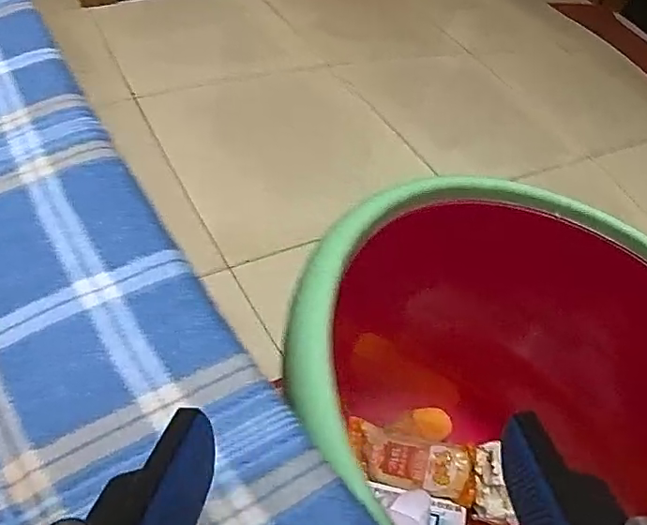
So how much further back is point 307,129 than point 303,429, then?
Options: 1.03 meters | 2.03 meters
1.03 meters
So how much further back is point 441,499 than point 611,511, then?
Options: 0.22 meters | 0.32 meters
0.32 meters
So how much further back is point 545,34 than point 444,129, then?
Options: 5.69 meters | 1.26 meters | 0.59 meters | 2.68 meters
0.59 meters
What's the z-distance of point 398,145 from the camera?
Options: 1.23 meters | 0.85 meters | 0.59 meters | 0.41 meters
1.23 meters
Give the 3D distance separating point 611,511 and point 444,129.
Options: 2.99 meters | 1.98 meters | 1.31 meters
1.31 meters
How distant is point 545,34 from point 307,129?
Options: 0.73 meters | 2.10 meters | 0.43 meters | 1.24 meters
1.24 meters
